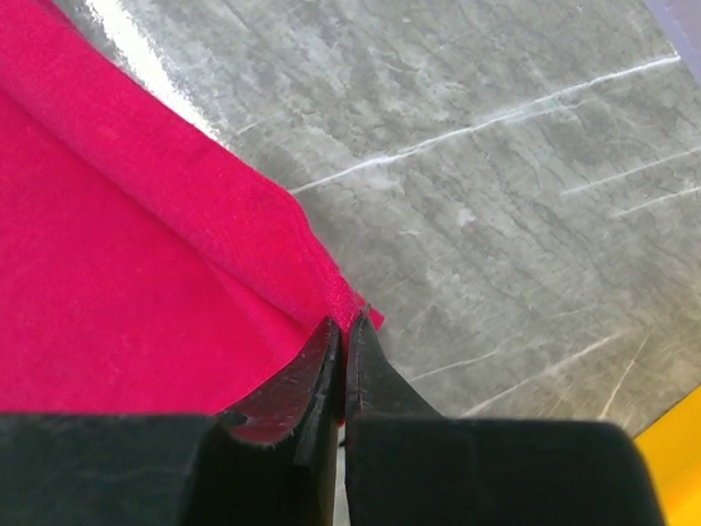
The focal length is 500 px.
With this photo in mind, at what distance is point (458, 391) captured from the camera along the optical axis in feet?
0.704

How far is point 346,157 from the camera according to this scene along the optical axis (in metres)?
0.214

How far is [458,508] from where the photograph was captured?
30 mm

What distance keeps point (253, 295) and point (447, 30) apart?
0.143 metres

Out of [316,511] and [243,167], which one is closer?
[316,511]

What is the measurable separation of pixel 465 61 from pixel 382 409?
0.610 feet

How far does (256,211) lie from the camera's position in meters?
0.196

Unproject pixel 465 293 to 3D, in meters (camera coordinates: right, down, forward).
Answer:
(0.050, 0.013, 0.216)

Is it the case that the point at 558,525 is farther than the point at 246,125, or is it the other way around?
the point at 246,125

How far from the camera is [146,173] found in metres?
0.200

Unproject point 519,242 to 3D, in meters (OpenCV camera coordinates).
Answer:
(0.075, -0.009, 0.220)

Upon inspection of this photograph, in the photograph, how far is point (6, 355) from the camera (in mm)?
199

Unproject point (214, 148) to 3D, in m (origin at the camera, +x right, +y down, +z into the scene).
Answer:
(-0.055, -0.047, 0.204)

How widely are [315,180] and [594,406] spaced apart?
0.525 feet

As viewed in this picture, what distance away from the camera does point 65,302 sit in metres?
0.201

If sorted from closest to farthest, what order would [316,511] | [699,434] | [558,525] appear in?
[558,525] < [316,511] < [699,434]

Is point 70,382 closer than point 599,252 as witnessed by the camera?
Yes

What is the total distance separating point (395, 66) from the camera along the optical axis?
0.217 m

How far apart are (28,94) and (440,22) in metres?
0.174

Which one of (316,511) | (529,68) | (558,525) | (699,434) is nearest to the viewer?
(558,525)

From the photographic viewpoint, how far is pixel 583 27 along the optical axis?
0.226 meters

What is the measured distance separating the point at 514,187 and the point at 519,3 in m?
0.085

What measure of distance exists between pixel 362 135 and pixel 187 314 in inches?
4.12
